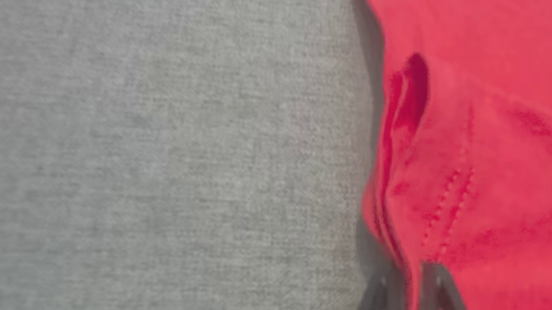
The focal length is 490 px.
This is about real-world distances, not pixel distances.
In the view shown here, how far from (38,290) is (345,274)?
64 mm

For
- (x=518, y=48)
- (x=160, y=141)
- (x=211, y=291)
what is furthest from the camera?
(x=518, y=48)

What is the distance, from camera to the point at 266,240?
4.73 inches

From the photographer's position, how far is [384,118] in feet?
0.419

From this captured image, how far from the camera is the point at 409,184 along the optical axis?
11.7cm

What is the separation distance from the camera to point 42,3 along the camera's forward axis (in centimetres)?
16.3

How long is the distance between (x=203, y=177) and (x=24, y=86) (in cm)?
5.0

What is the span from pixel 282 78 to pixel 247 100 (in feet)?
0.040

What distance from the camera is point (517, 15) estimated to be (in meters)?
0.166

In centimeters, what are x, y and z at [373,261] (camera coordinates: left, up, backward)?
(-2.3, -2.5, -11.6)

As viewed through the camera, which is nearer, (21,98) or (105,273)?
(105,273)

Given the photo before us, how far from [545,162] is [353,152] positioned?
0.172ft

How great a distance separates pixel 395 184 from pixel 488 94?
0.136ft

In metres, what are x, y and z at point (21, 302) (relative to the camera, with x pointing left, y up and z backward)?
(0.051, -0.030, -0.113)

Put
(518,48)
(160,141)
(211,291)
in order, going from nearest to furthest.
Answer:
(211,291), (160,141), (518,48)

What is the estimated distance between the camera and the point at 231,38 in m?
0.155

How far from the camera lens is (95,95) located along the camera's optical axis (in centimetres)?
14.3

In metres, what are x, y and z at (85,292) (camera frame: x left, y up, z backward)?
(0.039, -0.029, -0.114)

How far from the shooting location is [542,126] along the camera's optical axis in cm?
12.7

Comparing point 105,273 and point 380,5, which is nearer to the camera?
point 105,273

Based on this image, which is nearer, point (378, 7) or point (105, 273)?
point (105, 273)

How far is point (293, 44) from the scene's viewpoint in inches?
6.09

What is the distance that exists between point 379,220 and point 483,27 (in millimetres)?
89
